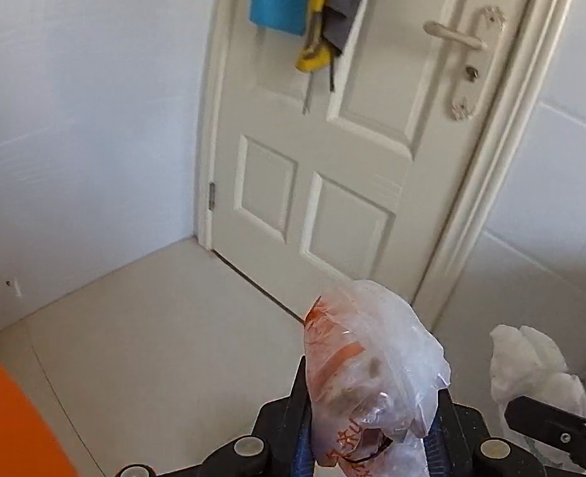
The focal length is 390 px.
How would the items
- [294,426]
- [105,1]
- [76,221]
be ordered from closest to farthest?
[294,426], [105,1], [76,221]

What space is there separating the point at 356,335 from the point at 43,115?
2.841 feet

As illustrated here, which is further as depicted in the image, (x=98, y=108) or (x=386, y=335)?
(x=98, y=108)

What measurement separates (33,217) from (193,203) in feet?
1.481

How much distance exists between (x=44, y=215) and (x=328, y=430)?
37.92 inches

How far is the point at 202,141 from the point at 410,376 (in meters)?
0.961

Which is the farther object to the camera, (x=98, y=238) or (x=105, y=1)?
(x=98, y=238)

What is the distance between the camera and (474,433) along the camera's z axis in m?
0.073

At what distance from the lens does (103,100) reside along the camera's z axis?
75.6 centimetres

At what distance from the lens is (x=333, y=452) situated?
0.290 feet

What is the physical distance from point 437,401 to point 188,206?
3.421ft

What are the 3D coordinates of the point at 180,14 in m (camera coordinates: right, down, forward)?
(-0.265, -0.479, 0.731)

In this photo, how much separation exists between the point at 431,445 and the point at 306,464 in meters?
0.031

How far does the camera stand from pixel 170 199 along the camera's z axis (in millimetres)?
1018

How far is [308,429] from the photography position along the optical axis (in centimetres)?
8.5

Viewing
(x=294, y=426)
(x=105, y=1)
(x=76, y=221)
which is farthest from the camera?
(x=76, y=221)

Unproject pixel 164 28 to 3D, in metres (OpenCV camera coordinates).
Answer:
(-0.296, -0.447, 0.730)

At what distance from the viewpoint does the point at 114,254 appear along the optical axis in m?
1.009

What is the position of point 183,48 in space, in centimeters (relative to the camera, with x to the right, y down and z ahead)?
(-26.0, -42.0, 78.8)

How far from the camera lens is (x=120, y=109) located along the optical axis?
31.23 inches

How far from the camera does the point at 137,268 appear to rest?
106.6 centimetres

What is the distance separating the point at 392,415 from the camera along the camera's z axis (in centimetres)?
8.5
